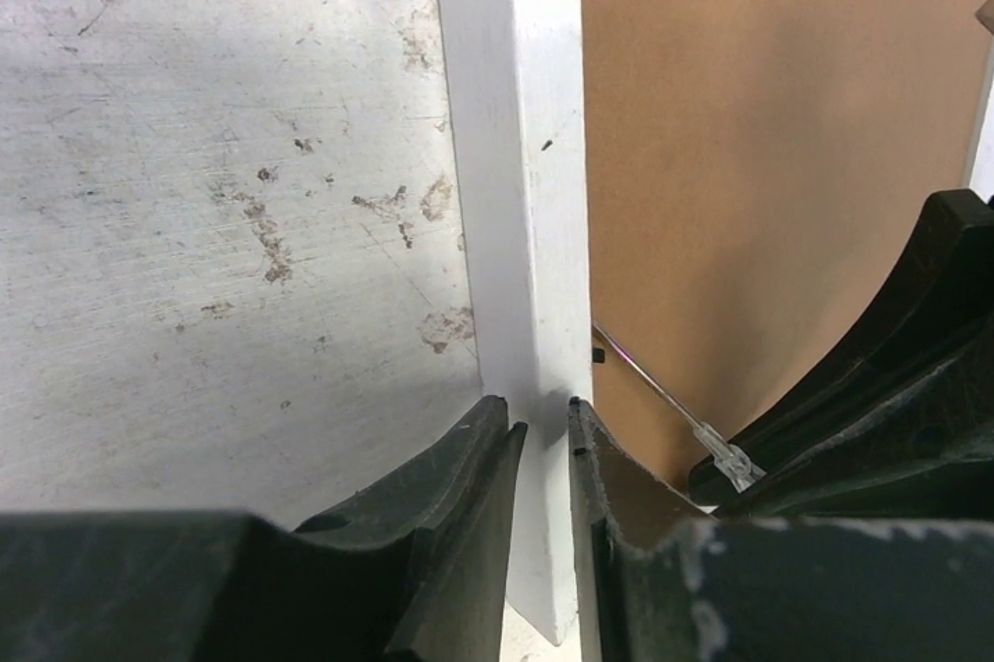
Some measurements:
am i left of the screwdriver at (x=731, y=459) yes
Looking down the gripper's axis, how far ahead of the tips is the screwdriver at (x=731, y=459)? I'd say 0.4 inches.
